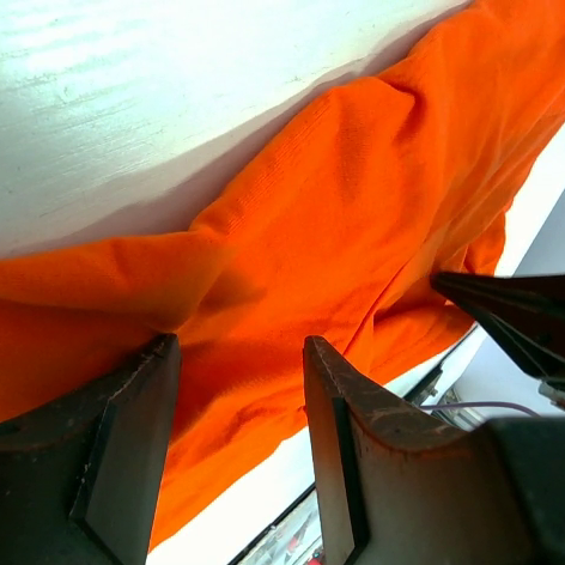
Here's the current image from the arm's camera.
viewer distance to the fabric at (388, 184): 16.3 centimeters
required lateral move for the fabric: right
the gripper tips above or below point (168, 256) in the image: below
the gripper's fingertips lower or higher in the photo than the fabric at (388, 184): lower
